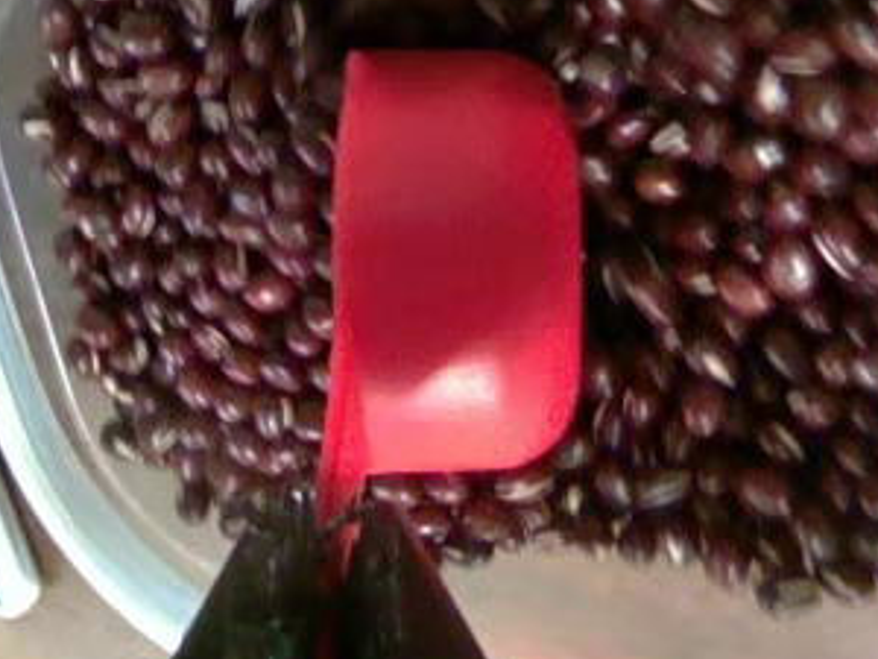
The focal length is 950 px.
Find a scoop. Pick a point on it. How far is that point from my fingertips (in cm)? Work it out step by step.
Where the fingertips would meet: pixel (343, 545), depth ~ 9.5 cm
Scoop: pixel (455, 350), depth ~ 10.0 cm
Forward = object depth - fingertip depth = 10.0 - 9.5 = 0.5 cm
Right of the fingertips ~ 1.2 cm
Down from the fingertips ~ -1.9 cm
Straight-line distance = sqrt(forward**2 + right**2 + down**2) = sqrt(0.5**2 + 1.2**2 + (-1.9)**2) = 2.3 cm
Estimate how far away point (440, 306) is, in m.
0.100
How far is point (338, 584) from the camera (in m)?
0.078
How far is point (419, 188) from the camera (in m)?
0.102
